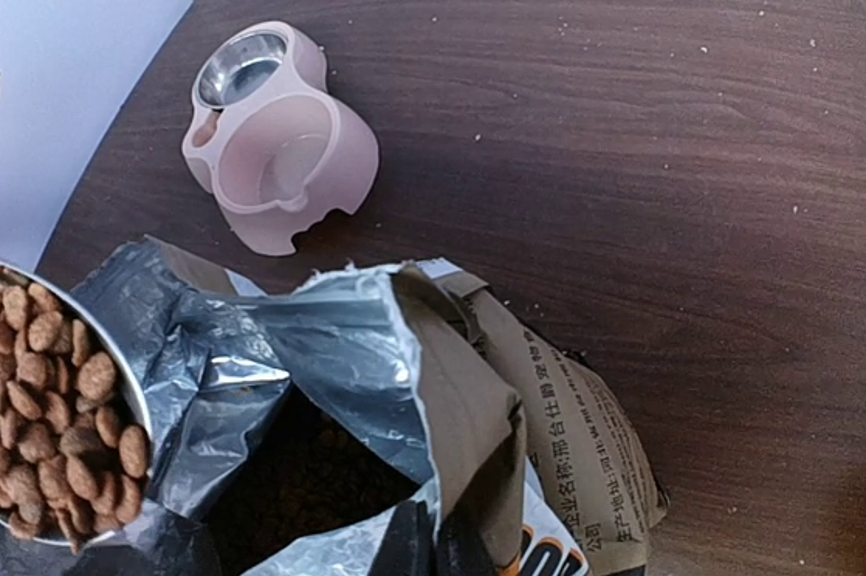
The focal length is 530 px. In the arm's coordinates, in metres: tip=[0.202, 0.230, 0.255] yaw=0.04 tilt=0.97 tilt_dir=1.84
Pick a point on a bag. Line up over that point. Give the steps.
Bag: at (301, 469)
Going straight down, the gripper lands at: (559, 508)
Offset right in the image ≈ -0.086 m
Offset up in the image ≈ 0.019 m
Image right, in the arm's axes = (cos(yaw), sin(yaw)) = (cos(0.04), sin(0.04)) = (0.999, 0.040)
Image up, in the arm's axes = (-sin(yaw), cos(yaw)) = (-0.040, 0.999)
Move = offset right × image right + offset up × image up = -0.086 × (0.999, 0.040) + 0.019 × (-0.040, 0.999) = (-0.087, 0.016) m
Goal = tip + move = (0.202, 0.230) + (-0.087, 0.016) = (0.115, 0.246) m
Length of the move = √((-0.087)² + 0.016²) = 0.088 m
Lined up before moving (within 0.02 m)? 0.088 ≥ 0.02, so no
